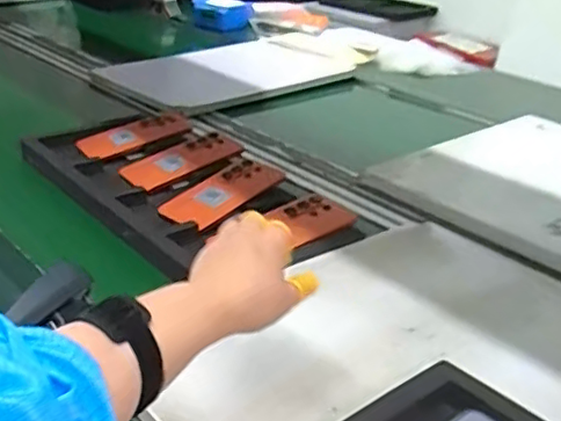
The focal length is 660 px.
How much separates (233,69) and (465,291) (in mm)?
986

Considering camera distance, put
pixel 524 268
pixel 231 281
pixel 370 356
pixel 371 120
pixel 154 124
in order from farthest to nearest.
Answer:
pixel 371 120
pixel 154 124
pixel 524 268
pixel 370 356
pixel 231 281

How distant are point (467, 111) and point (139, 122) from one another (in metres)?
0.730

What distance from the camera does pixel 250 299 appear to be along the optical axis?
1.496 ft

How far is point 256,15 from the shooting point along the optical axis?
1858 mm

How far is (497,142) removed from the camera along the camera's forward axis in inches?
44.58

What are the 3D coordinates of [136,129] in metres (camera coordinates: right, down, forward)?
(-0.223, -0.125, 1.007)

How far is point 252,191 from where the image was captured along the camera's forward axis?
0.856 meters

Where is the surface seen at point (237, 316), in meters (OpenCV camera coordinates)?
(-0.030, 0.072, 0.444)

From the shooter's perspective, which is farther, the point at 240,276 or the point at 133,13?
the point at 133,13

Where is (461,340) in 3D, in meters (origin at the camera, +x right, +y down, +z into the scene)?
(0.163, 0.120, 0.628)

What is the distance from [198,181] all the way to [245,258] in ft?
1.385

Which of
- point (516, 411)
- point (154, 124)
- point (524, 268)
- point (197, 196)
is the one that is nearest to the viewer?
point (516, 411)

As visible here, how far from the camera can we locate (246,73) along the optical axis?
156.8cm

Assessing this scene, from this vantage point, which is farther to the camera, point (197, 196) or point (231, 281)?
point (197, 196)

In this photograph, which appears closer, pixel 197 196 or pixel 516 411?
pixel 516 411

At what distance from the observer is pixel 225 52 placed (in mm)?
1586

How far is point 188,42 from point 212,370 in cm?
142.6

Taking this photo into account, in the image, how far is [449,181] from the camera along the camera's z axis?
38.37 inches

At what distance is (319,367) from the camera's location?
56.5 cm

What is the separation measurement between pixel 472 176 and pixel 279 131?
1.437 ft

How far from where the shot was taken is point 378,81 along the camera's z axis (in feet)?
4.866

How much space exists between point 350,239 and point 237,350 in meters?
0.259
